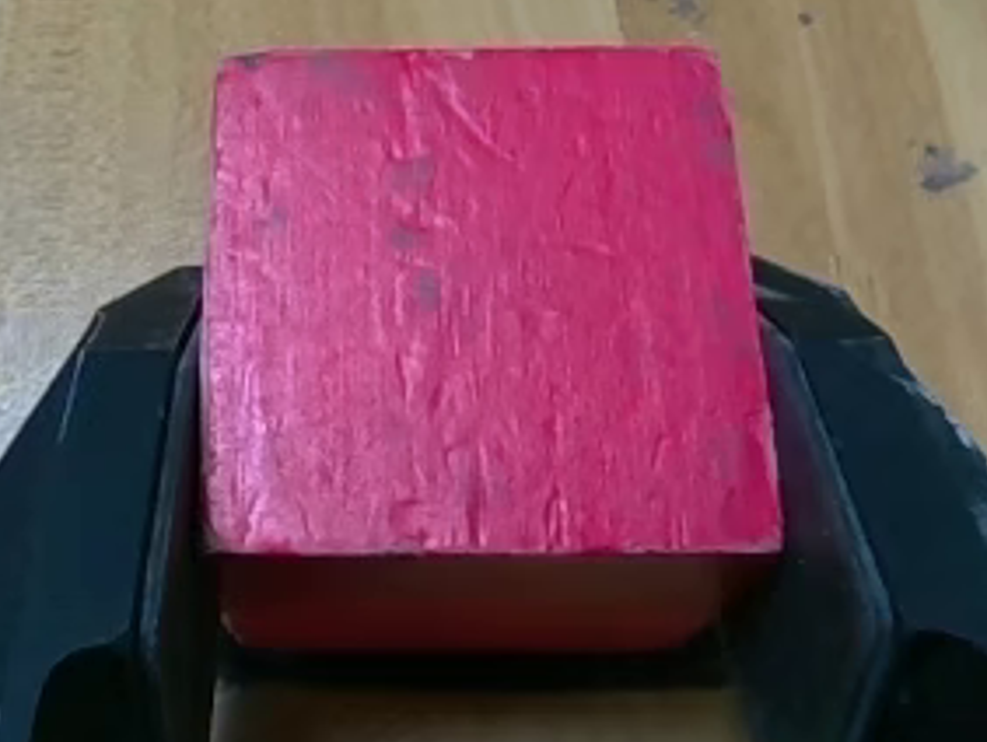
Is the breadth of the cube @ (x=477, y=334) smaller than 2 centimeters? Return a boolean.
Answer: False
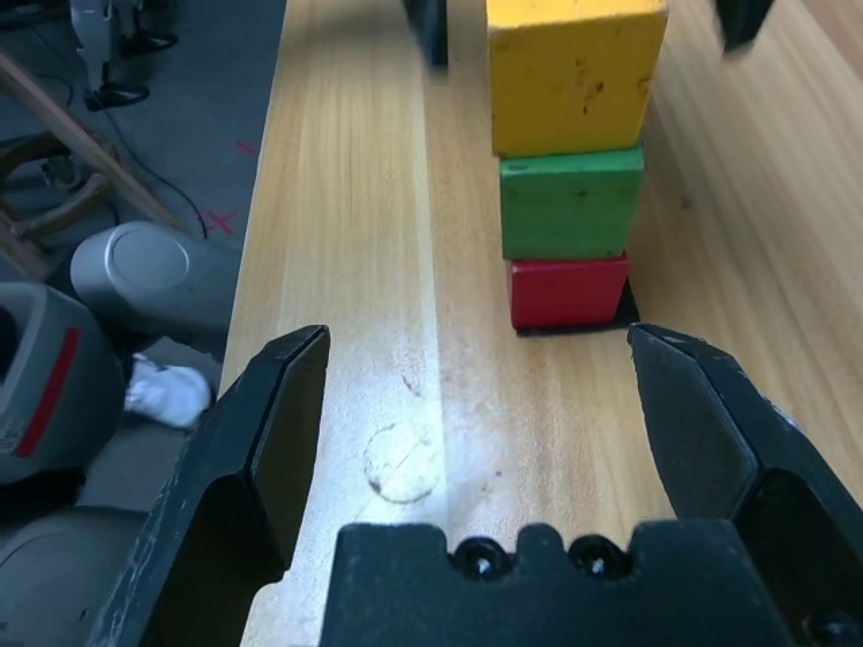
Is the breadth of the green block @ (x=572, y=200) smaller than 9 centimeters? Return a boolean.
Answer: True
